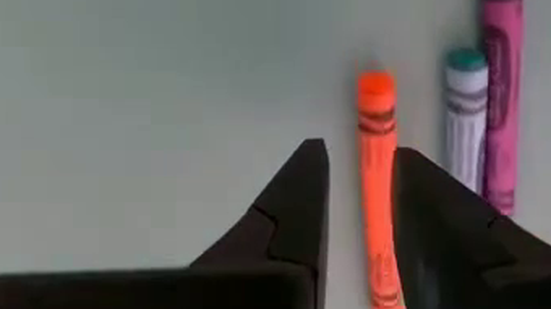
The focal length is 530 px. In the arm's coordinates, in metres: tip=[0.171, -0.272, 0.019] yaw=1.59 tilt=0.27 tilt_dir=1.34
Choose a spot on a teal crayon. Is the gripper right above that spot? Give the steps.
Teal crayon: at (465, 118)
Where the gripper would land: (324, 106)
Offset right in the image ≈ 0.039 m
Offset up in the image ≈ -0.006 m
Image right, in the arm's axes = (cos(yaw), sin(yaw)) = (cos(1.59), sin(1.59)) = (-0.019, 1.000)
Image up, in the arm's axes = (-sin(yaw), cos(yaw)) = (-1.000, -0.019)
Move = offset right × image right + offset up × image up = 0.039 × (-0.019, 1.000) + (-0.006) × (-1.000, -0.019) = (0.005, 0.039) m
New position = tip + move = (0.171, -0.272) + (0.005, 0.039) = (0.176, -0.233) m
Length of the move = √(0.005² + 0.039²) = 0.039 m
Lined up (within 0.02 m)? 0.039 ≥ 0.02, so no
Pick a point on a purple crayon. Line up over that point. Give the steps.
Purple crayon: at (499, 65)
Where the gripper would land: (324, 106)
Offset right in the image ≈ 0.047 m
Offset up in the image ≈ 0.009 m
Image right, in the arm's axes = (cos(yaw), sin(yaw)) = (cos(1.59), sin(1.59)) = (-0.019, 1.000)
Image up, in the arm's axes = (-sin(yaw), cos(yaw)) = (-1.000, -0.019)
Move = offset right × image right + offset up × image up = 0.047 × (-0.019, 1.000) + 0.009 × (-1.000, -0.019) = (-0.010, 0.047) m
New position = tip + move = (0.171, -0.272) + (-0.010, 0.047) = (0.161, -0.225) m
Length of the move = √((-0.010)² + 0.047²) = 0.048 m
Already lined up (within 0.02 m)? 0.048 ≥ 0.02, so no
